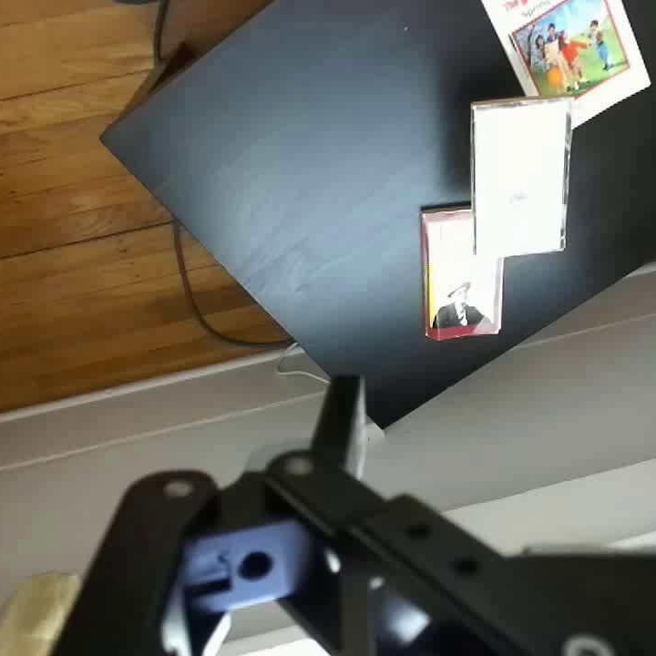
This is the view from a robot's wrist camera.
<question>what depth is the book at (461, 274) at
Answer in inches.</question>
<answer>Approximately 34.7 inches</answer>
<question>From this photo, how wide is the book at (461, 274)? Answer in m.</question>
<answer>Approximately 0.105 meters</answer>
